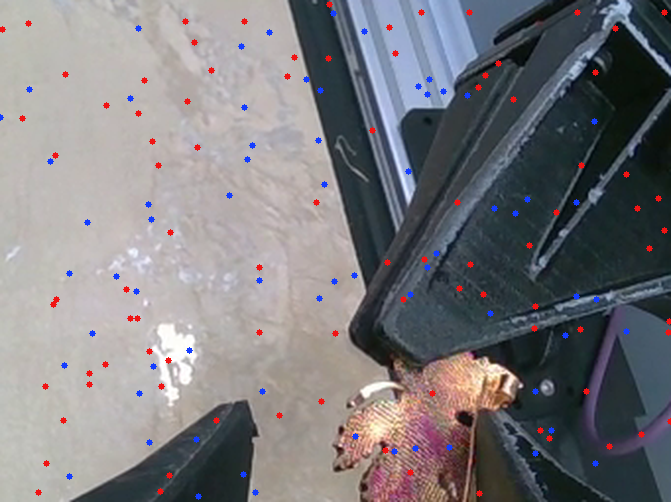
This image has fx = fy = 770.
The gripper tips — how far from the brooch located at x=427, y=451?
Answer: 1.4 centimetres in a straight line.
